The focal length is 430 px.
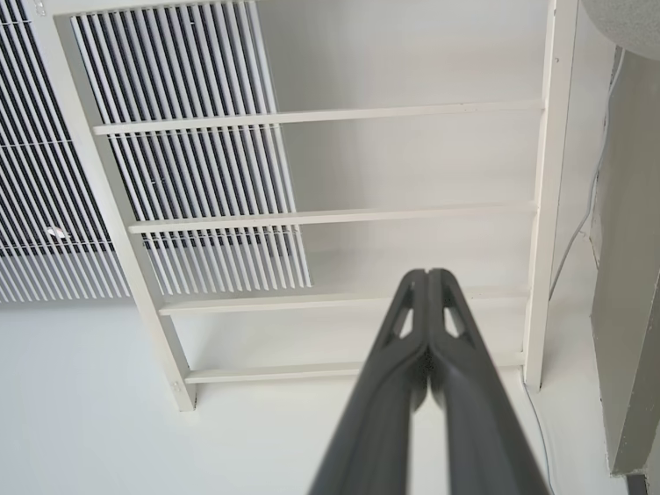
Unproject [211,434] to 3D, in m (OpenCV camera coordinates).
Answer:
(-0.276, 0.451, 1.097)

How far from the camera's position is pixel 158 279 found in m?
1.04

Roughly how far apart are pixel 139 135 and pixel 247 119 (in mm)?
219

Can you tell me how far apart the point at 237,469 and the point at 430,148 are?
88.9 centimetres

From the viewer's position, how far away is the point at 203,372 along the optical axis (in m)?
1.11

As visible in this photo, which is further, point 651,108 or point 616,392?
point 616,392

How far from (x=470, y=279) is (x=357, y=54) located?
619mm

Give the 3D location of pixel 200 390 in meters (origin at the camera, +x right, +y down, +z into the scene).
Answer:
(-0.312, 0.357, 1.140)

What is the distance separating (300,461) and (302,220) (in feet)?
1.89

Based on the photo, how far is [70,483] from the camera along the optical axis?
3.730 feet

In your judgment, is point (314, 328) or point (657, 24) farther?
point (314, 328)

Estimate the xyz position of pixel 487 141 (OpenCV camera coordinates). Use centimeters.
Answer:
(37.8, -25.5, 97.7)

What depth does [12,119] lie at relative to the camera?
1.06 m

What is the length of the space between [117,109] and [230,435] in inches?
29.80

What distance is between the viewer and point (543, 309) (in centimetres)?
87.1

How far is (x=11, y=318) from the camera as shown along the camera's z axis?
4.331 ft

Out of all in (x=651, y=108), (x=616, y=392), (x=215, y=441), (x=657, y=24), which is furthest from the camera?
(x=215, y=441)

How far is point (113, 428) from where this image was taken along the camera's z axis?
1.16 metres

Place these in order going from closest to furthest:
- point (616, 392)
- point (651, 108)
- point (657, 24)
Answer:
point (657, 24), point (651, 108), point (616, 392)

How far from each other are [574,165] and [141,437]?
1243 mm

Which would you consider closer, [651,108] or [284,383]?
[651,108]

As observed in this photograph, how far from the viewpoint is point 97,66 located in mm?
852

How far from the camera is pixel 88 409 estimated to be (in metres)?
1.19
